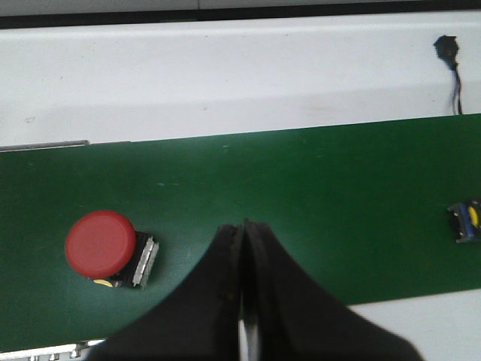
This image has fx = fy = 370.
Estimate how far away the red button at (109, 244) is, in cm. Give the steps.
True span ≈ 4.0 cm
Edges: (66, 244), (134, 244)
Apparent span = 134 - 66 = 68 px
Depth = focal length * true span / apparent span = 370 * 4.0 / 68 = 21.8 cm
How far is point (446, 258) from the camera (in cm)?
28.6
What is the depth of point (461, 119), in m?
0.33
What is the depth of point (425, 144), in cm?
31.8
